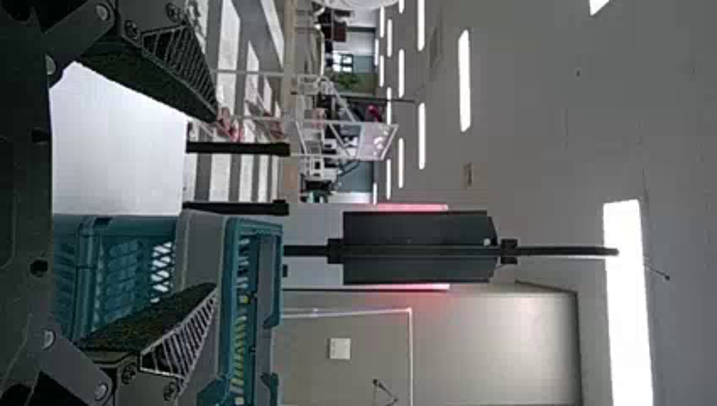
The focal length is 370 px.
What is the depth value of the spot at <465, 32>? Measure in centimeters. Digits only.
466
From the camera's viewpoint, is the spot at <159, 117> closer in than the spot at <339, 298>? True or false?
True.
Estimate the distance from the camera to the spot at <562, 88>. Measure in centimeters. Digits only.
260
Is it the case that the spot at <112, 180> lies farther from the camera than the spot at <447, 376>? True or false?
False.
